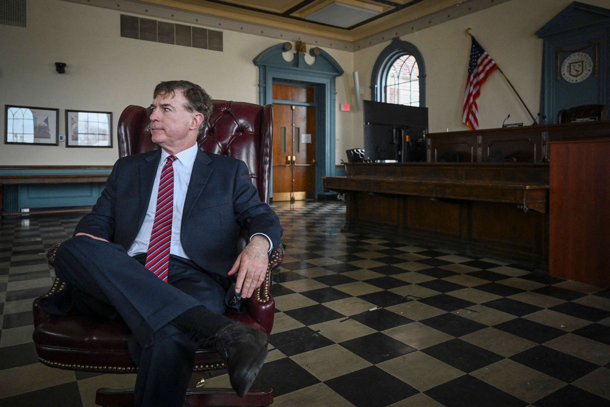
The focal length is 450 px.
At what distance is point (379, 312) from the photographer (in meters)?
2.81

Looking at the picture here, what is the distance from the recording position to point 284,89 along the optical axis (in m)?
10.2

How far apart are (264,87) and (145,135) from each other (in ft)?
24.9

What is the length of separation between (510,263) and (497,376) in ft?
7.96

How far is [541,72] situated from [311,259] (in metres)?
5.10

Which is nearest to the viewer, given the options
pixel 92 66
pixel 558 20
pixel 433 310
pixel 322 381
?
pixel 322 381

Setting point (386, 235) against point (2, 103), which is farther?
point (2, 103)

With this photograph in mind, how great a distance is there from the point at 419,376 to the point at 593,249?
6.93 feet

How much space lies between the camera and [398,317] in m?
2.71

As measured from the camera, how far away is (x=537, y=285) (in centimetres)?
339

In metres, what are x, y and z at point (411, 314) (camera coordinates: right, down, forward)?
(0.65, 0.68, 2.75)

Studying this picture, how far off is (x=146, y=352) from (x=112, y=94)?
7803mm

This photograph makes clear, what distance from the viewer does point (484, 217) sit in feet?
14.3

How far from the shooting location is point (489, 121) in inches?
305

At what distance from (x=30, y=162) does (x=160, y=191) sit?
23.3ft

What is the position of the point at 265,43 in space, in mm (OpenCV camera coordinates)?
(-825, -3385, 9562)

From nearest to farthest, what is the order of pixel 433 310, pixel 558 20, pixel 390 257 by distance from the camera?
pixel 433 310 → pixel 390 257 → pixel 558 20

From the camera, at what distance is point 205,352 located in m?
1.27

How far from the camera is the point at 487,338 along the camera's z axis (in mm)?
2371

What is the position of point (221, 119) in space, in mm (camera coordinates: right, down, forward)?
(-425, -425, 2291)

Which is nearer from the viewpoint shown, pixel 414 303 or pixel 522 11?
pixel 414 303

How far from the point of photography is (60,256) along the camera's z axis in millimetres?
1307

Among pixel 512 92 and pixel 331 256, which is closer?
pixel 331 256
